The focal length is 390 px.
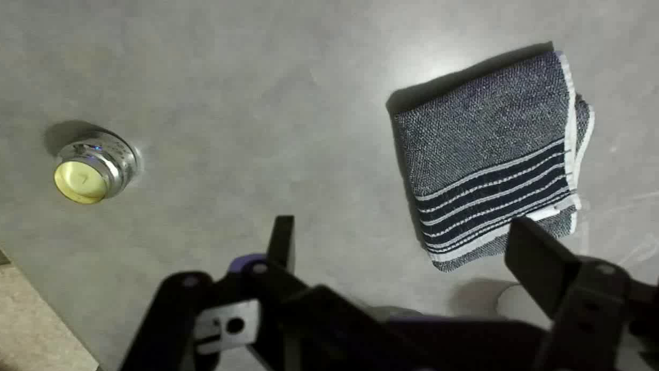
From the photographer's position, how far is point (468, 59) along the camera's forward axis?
0.45m

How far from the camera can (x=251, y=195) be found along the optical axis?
54.9 cm

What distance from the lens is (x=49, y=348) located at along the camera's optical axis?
67.30 inches

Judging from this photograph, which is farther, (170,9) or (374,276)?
(374,276)

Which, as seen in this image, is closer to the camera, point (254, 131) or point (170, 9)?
point (170, 9)

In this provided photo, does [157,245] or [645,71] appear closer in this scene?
[645,71]

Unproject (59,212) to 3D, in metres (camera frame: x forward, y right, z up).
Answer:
(0.563, -0.387, -0.039)

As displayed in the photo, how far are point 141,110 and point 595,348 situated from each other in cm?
50.9

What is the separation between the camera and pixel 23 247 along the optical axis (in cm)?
59.8

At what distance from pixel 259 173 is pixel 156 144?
0.14m

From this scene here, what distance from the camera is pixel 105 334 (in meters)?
0.71

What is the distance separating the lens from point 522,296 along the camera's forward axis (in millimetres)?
627

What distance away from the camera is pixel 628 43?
0.44 meters

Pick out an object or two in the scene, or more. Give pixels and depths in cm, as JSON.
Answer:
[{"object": "grey table", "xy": [245, 99], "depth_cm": 47.4}, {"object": "folded towel", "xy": [490, 147], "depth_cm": 48.4}]

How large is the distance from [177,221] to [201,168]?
10.3cm

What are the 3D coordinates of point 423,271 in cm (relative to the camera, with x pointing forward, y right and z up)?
(63.3, 15.2, -14.0)

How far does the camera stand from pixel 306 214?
0.57 metres

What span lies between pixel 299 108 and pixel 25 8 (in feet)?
1.01
